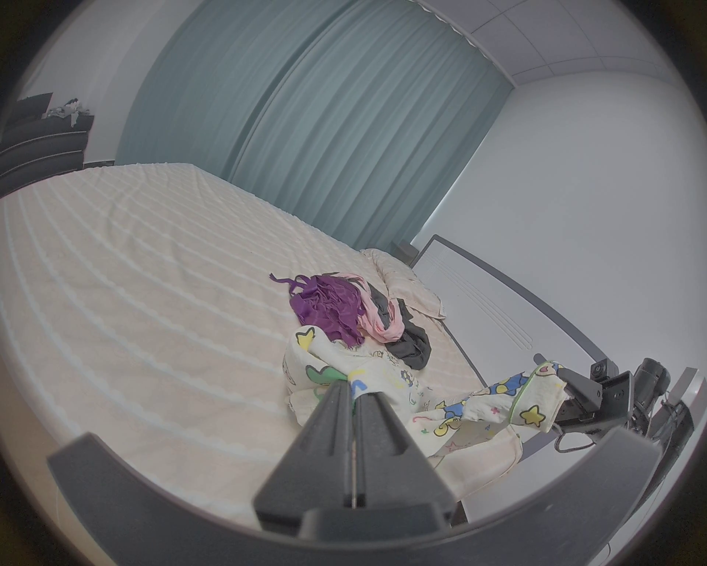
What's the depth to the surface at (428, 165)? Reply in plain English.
The distance between the camera and the surface at (428, 165) comes out to 1.50 metres.
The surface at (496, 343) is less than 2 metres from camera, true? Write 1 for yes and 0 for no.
1
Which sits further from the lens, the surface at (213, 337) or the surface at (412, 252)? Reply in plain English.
Of the pair the surface at (412, 252) and the surface at (213, 337), the one farther out is the surface at (412, 252).
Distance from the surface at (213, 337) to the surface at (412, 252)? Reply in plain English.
The surface at (213, 337) lies at a distance from the surface at (412, 252) of about 1.64 metres.
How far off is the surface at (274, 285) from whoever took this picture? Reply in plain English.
The picture puts the surface at (274, 285) at a depth of 0.52 metres.
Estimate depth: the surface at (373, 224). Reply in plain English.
The distance between the camera and the surface at (373, 224) comes out to 1.74 metres.
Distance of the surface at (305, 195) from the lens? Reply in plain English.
From the lens, the surface at (305, 195) is about 1.48 metres away.
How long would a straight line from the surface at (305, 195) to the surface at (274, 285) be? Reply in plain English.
The estimated distance from the surface at (274, 285) to the surface at (305, 195) is 1.22 metres.
